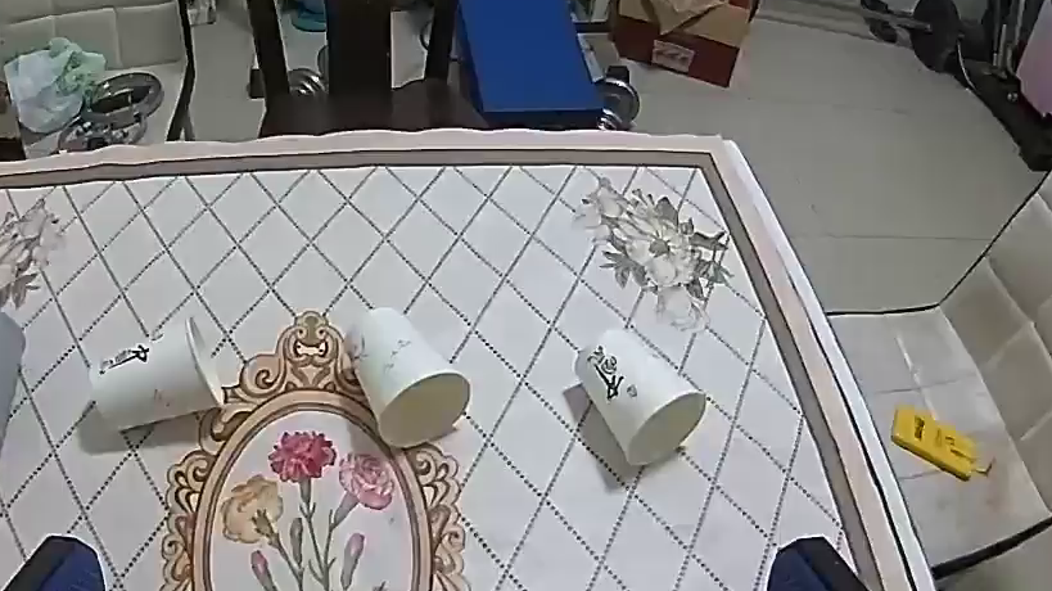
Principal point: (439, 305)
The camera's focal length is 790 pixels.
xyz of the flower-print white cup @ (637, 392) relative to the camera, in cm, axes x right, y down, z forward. (14.1, 5.4, 54.3)
